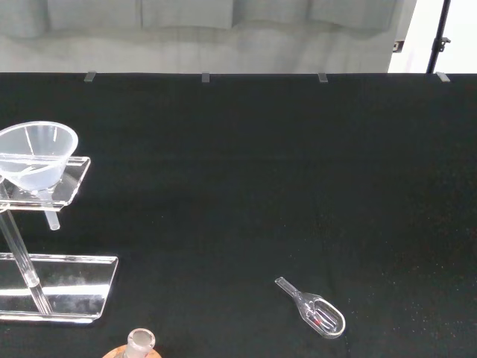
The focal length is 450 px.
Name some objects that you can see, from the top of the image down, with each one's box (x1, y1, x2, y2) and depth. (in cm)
- black metal pole: [426, 0, 451, 74], 144.6 cm
- clear plastic funnel: [0, 122, 78, 191], 48.7 cm
- clear acrylic stand: [0, 157, 118, 324], 59.2 cm
- clear plastic scoop: [275, 277, 345, 339], 57.1 cm

